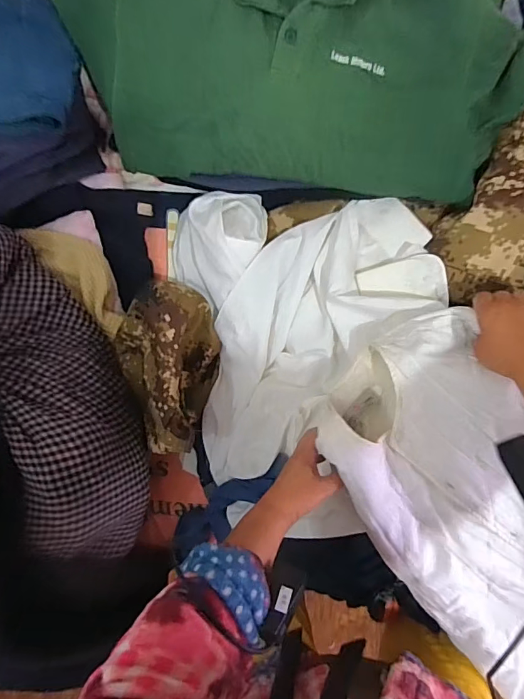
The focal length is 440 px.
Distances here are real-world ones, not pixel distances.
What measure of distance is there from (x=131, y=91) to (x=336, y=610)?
1404 mm

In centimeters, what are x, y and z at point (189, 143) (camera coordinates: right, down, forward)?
(-9.9, -28.4, 63.8)

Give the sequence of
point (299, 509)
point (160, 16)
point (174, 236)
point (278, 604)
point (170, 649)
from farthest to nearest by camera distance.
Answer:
point (174, 236) → point (160, 16) → point (299, 509) → point (278, 604) → point (170, 649)

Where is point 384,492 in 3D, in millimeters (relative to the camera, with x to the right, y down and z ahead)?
(154, 180, 538)

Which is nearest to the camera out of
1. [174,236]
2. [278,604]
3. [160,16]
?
[278,604]

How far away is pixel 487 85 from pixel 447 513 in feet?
1.91

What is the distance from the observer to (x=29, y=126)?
650 mm

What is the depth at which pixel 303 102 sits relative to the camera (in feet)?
2.02

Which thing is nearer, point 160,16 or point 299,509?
point 299,509

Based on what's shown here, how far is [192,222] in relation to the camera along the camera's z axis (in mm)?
731

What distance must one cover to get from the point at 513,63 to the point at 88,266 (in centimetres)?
72.0

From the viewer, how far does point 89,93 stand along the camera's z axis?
2.466 feet

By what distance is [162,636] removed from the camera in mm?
354

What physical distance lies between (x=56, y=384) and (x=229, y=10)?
0.56 metres

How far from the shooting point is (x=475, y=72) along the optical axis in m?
0.60

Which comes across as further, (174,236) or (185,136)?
(174,236)

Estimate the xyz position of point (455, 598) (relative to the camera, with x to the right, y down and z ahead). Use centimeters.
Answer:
(25.9, 33.4, 56.6)

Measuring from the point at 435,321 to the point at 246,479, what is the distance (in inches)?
16.13

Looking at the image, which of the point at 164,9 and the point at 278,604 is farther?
the point at 164,9

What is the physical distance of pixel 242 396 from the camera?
2.493 ft

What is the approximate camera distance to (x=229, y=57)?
23.91 inches

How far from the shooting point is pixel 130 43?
61.0 centimetres

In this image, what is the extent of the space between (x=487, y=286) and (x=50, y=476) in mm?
652
